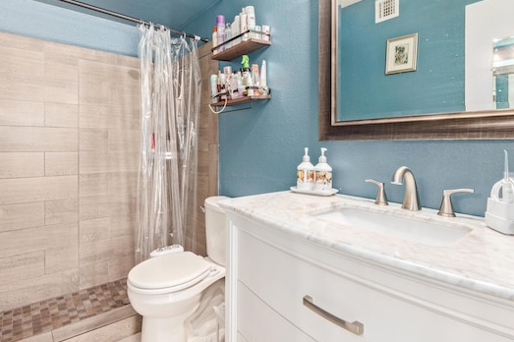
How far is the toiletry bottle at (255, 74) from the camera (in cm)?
162.5
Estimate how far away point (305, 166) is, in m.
1.301
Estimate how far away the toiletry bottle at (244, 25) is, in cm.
164.4
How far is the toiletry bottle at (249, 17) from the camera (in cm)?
161.8
